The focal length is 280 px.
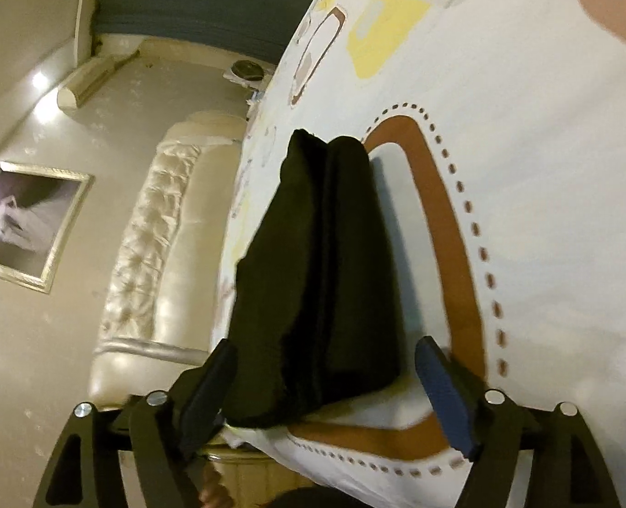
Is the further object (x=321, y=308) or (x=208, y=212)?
(x=208, y=212)

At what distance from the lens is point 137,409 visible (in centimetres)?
6.3

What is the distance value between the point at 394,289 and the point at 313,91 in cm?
40.0

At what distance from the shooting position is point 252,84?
7.416 ft

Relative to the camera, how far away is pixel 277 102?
80.6 centimetres

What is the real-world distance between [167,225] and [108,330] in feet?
1.946

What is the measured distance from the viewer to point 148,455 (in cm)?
4.7

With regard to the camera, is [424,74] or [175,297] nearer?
[424,74]

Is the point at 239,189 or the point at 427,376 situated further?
the point at 239,189

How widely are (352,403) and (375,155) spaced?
17.7 cm

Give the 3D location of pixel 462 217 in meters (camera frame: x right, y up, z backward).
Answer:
(0.069, 0.018, -0.117)

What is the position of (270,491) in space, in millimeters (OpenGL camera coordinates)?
(-184, -927, -805)

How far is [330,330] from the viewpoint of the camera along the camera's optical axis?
0.116 meters

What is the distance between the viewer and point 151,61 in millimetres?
2255

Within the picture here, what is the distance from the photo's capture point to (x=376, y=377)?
104mm

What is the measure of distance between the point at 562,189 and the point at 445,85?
105mm

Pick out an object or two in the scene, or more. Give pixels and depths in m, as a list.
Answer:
- folded pants (322, 283): 0.127 m
- padded cream headboard (153, 247): 1.219 m

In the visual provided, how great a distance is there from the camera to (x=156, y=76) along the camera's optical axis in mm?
2148
